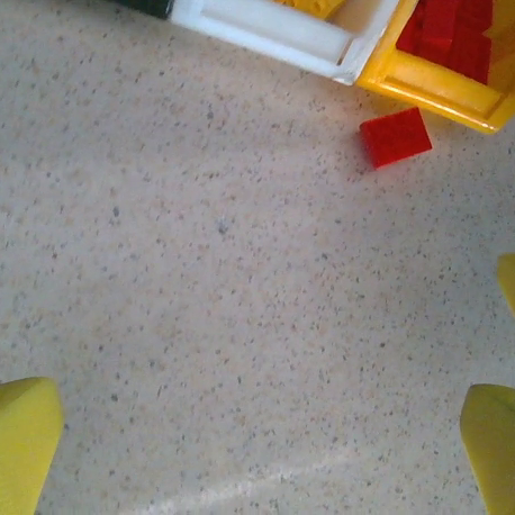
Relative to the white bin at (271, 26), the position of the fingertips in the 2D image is lower.
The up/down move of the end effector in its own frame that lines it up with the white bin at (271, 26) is 71 mm up.
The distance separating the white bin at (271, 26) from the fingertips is 227 mm.
